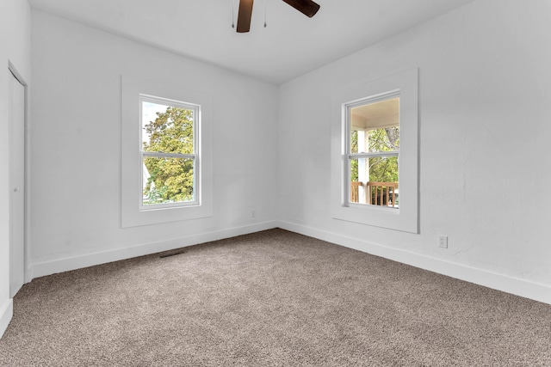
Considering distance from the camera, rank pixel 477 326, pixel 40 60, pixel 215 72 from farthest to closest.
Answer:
pixel 215 72 → pixel 40 60 → pixel 477 326

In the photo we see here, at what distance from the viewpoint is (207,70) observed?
3787mm

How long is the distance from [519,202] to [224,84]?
3.69m

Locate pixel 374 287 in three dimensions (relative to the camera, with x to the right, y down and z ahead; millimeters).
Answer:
(875, 916, 2346)

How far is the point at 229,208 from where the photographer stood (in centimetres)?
411

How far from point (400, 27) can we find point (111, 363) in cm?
372

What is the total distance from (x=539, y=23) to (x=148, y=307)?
12.3ft

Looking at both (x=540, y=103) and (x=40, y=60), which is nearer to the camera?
(x=540, y=103)

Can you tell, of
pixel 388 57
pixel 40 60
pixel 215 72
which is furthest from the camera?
pixel 215 72

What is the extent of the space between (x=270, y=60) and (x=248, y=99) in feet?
2.57

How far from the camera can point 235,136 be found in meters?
4.14

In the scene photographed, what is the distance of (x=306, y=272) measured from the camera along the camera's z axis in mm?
2695

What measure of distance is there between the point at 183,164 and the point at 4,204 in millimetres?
2030

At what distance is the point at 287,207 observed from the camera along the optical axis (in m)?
4.53

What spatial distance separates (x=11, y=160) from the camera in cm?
218

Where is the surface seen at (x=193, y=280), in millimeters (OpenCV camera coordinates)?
(-766, 906, 2484)

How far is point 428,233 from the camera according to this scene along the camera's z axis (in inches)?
110

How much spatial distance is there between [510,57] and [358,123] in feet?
5.31

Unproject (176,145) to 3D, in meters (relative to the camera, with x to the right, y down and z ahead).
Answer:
(-1.33, -0.51, 3.58)

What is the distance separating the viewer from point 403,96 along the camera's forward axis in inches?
116

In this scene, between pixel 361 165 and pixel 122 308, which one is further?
pixel 361 165

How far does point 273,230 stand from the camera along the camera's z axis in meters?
4.46
